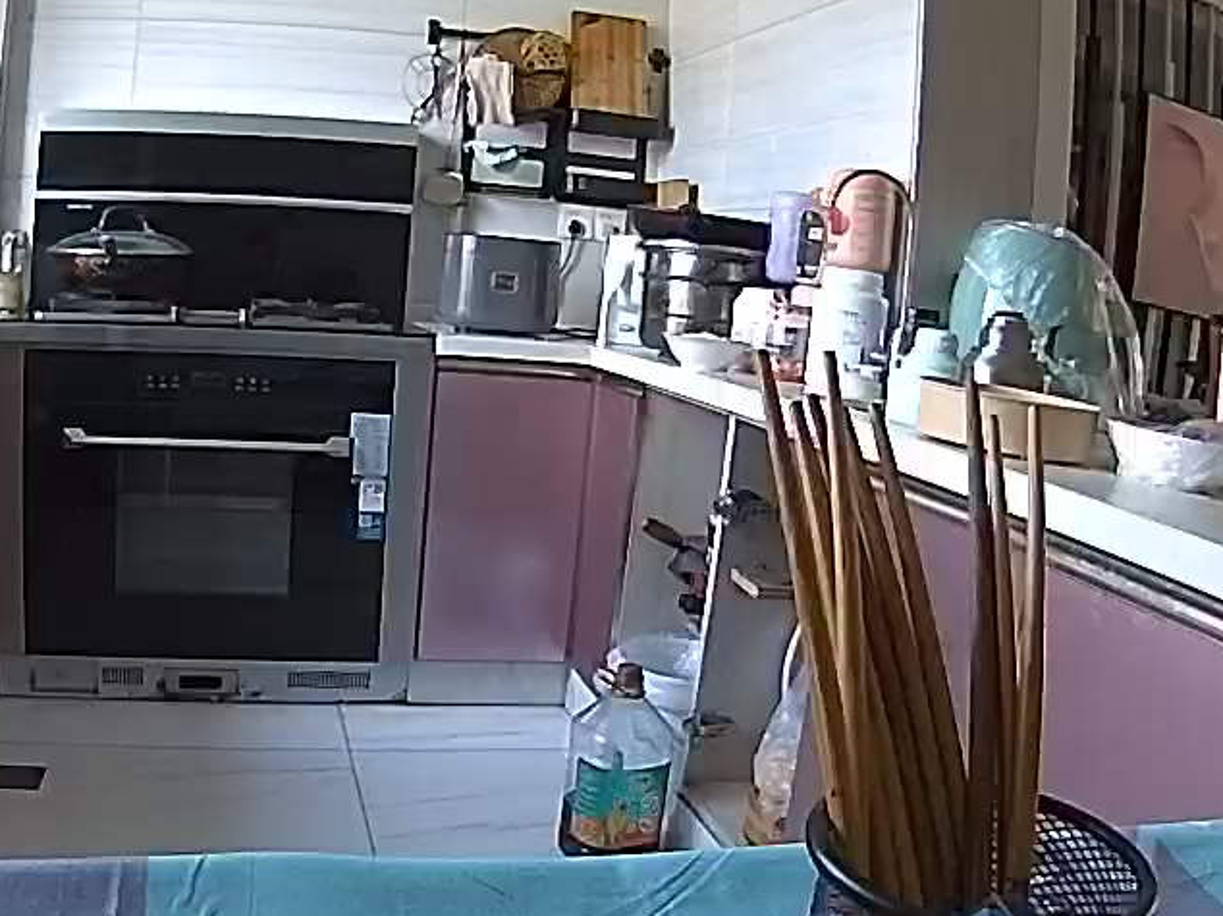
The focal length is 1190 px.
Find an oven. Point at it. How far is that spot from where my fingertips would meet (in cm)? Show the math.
Where the fingertips would meet: at (468, 885), depth ≈ 13.1 cm
Oven: at (217, 506), depth ≈ 233.8 cm
Forward = object depth - fingertip depth = 233.8 - 13.1 = 220.7 cm
Right of the fingertips ≈ -50.6 cm
Down from the fingertips ≈ -17.3 cm
Straight-line distance = sqrt(forward^2 + right^2 + down^2) = sqrt(220.7^2 + (-50.6)^2 + (-17.3)^2) = 227.1 cm
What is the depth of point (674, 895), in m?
0.420
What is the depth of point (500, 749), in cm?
231.7
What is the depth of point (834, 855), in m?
0.290
